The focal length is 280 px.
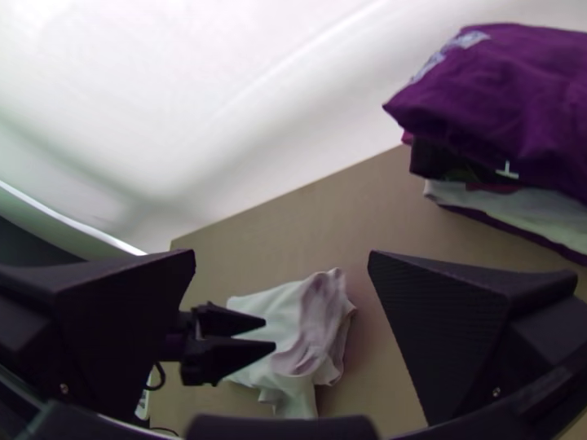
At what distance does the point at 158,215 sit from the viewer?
0.880 meters

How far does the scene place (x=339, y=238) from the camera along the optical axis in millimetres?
496

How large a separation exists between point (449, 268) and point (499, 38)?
29.4cm

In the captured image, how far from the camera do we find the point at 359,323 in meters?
0.410

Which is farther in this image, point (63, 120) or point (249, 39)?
point (63, 120)

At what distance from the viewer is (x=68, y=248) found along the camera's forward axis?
1.264 metres

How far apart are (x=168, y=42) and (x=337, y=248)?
0.462 m

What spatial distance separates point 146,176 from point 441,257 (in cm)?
72.0

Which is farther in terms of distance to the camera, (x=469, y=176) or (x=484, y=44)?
(x=469, y=176)

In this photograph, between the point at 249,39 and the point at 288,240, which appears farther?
the point at 288,240

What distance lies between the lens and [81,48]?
32.6 cm

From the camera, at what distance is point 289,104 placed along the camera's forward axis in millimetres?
503

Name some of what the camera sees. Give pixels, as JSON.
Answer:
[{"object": "shirt", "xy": [295, 326]}]

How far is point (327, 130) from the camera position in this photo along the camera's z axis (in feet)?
1.843

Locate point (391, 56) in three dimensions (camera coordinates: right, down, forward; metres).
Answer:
(0.172, -0.273, 0.397)

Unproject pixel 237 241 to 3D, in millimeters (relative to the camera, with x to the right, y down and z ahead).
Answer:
(-138, 55, 686)

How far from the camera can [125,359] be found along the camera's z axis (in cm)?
6.1

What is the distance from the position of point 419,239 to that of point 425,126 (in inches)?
8.07
